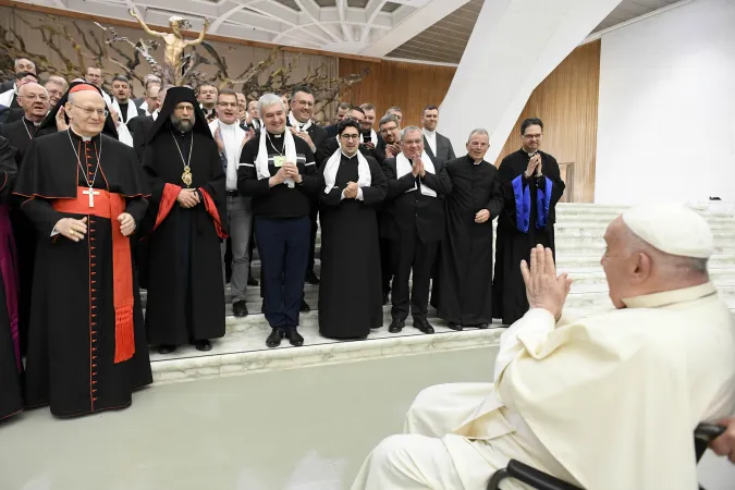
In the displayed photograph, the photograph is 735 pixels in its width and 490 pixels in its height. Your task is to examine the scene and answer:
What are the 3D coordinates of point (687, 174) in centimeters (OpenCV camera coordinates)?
(745, -163, 1156)

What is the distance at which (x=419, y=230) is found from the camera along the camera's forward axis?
469 cm

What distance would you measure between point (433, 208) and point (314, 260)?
5.54ft

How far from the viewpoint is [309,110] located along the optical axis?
17.0 ft

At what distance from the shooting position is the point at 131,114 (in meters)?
6.26

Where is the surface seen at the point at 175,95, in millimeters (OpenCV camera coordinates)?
(-1469, -1148, 3809)

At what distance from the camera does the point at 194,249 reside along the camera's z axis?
12.7ft

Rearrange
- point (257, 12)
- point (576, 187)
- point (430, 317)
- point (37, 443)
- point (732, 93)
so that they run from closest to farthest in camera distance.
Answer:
point (37, 443) < point (430, 317) < point (732, 93) < point (257, 12) < point (576, 187)

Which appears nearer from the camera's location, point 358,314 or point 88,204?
point 88,204

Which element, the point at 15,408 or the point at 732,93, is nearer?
the point at 15,408

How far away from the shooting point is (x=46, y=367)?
314 centimetres

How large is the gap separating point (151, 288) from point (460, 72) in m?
7.66

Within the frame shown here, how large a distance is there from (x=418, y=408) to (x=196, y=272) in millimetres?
2473

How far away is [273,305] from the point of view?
420 centimetres

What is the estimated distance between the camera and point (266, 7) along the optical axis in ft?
40.7

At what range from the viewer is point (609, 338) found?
1.30 meters

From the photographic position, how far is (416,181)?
4.70 meters

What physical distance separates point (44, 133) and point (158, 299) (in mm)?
1416

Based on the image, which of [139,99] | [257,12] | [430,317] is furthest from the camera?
[257,12]

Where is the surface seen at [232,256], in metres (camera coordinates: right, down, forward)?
(-1.34, 0.11, 4.94)

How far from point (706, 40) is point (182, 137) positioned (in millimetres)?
12030

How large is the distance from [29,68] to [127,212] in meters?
3.62

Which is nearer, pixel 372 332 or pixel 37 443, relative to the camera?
pixel 37 443
